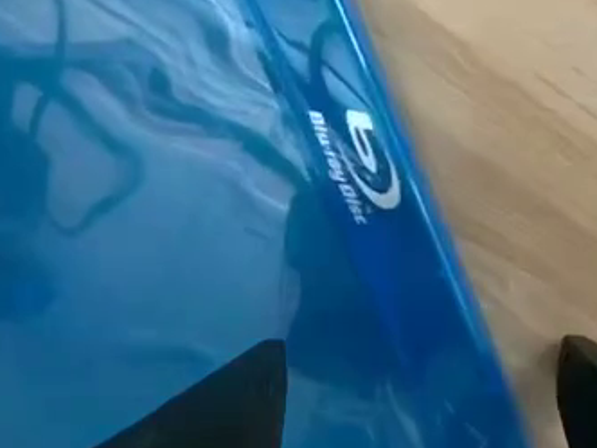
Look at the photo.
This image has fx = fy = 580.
From where this photo was taken, how far away is pixel column 355, row 141, in m? Return JSON. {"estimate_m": 0.113}
Could you tell me how far apart pixel column 558, row 94 and pixel column 355, row 141 really are, in m? Return JSON. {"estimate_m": 0.038}
Depth check: which is nearer the camera, pixel column 76, row 315 or pixel column 583, row 224? Return JSON. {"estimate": "pixel column 583, row 224"}
Measure pixel column 572, row 67 to pixel column 121, row 333, straight line. [m] Return JSON. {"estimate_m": 0.111}
Of pixel column 121, row 333 and pixel column 558, row 94, which sits deeper in the scene? Return JSON. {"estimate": "pixel column 121, row 333"}
Say the depth of pixel column 572, row 67. [m] Return JSON. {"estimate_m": 0.101}
Is the separation between pixel column 177, row 259 and the camera under 0.27 meters? Return JSON. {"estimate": true}
